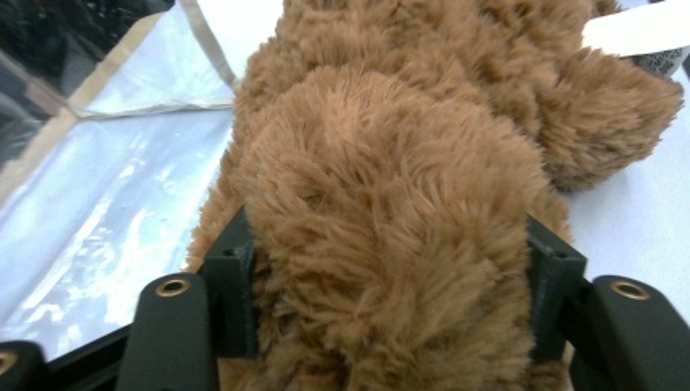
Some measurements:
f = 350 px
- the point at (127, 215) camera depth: 25.8 cm
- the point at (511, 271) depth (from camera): 7.3 cm
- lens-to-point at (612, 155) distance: 14.7 cm
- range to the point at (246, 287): 7.2 cm
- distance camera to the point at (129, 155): 29.9 cm
